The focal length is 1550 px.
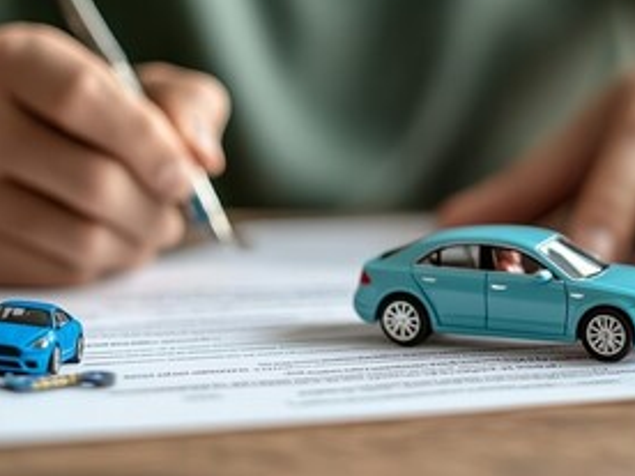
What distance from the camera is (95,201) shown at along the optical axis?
833 millimetres

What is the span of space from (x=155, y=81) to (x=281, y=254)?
0.43 feet

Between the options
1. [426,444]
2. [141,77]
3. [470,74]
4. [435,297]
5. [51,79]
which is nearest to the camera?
[426,444]

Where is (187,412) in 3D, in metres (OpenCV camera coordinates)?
(-0.05, 0.06, 0.55)

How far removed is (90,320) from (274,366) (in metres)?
0.14

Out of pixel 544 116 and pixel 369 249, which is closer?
pixel 369 249

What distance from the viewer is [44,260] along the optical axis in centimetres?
84

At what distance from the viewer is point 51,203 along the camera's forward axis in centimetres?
85

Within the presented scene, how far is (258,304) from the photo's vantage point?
781 millimetres

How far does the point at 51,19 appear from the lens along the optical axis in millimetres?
1378

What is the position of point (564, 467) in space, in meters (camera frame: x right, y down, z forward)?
(0.08, 0.08, 0.50)

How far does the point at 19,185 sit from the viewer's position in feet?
2.81

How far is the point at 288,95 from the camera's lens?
143cm

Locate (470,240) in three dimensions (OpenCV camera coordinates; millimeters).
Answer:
(66, 1, 669)

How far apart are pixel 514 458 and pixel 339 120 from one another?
0.95 meters

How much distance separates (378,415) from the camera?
0.55 metres

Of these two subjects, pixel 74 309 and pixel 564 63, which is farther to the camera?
pixel 564 63

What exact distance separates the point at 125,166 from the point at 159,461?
1.18 feet

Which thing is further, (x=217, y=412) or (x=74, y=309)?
(x=74, y=309)

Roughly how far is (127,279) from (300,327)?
0.18 metres

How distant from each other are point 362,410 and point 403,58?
3.02ft

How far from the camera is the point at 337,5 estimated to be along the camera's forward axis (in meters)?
1.42

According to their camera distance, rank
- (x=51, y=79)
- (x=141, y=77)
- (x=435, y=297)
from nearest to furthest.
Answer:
1. (x=435, y=297)
2. (x=51, y=79)
3. (x=141, y=77)
